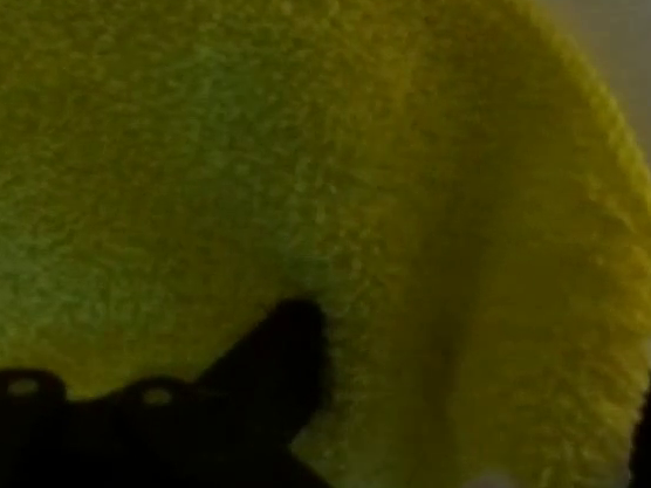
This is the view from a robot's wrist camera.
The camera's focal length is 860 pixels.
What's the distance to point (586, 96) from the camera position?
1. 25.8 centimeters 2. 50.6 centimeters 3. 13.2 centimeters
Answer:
3
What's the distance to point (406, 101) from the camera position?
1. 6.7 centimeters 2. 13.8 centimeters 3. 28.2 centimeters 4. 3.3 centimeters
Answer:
2
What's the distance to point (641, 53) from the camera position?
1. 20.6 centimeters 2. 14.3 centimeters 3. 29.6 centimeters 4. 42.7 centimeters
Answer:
2
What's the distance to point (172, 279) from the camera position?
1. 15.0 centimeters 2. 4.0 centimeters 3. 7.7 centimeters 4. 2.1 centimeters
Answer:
1
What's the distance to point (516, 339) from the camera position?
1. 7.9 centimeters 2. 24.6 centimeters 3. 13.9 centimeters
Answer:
3
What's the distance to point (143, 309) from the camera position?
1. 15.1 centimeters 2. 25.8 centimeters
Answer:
1
